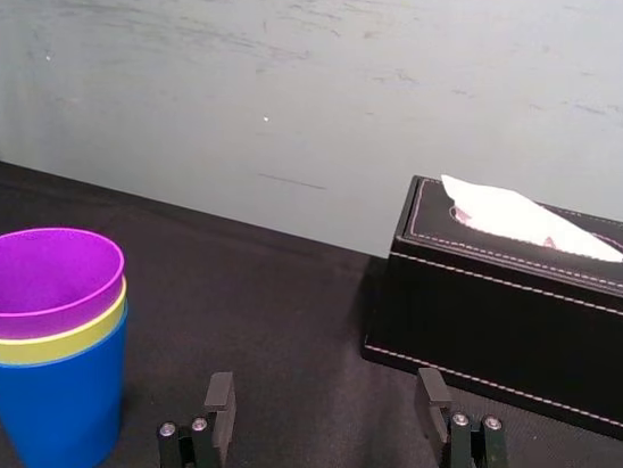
State how much farther from the camera pixel (404, 128) is than pixel (407, 280). Tell me briefly.
Answer: Just about 36 cm.
State how much farther from the camera pixel (54, 134) is than pixel (292, 262). Tell me briefly.
Answer: Just about 41 cm.
State how much farther from the camera pixel (83, 124) is than pixel (347, 279). Tell me briefly.
Answer: Just about 39 cm.
Estimate the distance that separates pixel (347, 279) and pixel (404, 128). Tell me briefly.
Answer: Close to 32 cm.
